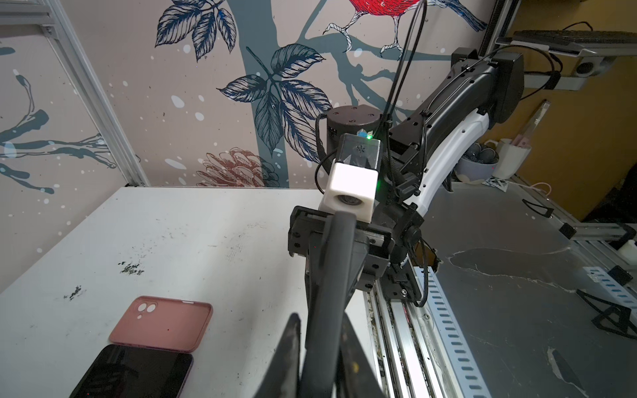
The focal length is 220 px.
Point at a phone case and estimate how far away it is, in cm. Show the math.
Location: (164, 324)
Opposite edges: (121, 318), (205, 328)
Size in pixels = √((205 − 121)² + (328 − 318)²) = 85 px
Physical size ≈ 15.4 cm
Distance = focal length × physical size / size in pixels = 220 × 15.4 / 85 = 39.9 cm
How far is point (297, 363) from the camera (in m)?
0.065
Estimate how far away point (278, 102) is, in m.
0.610
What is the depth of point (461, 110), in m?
0.324
